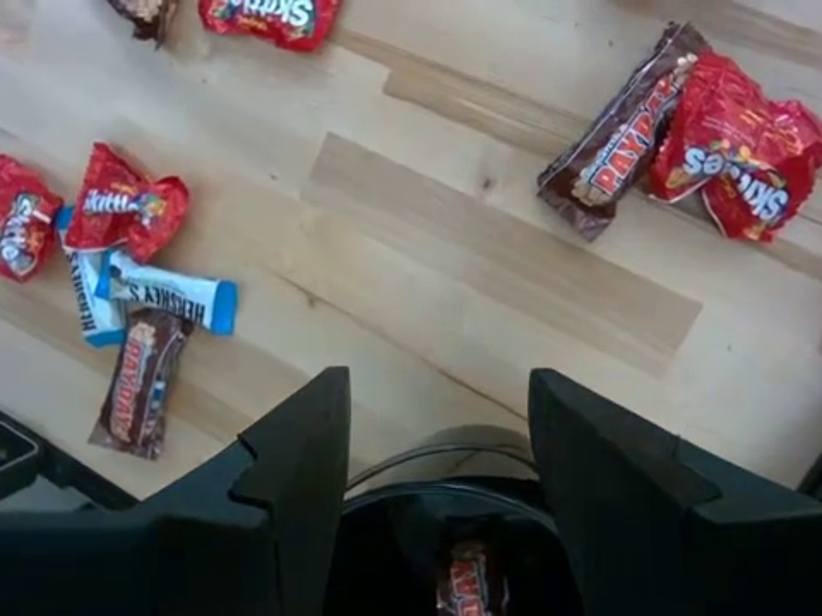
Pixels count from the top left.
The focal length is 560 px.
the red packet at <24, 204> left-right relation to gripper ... Left.
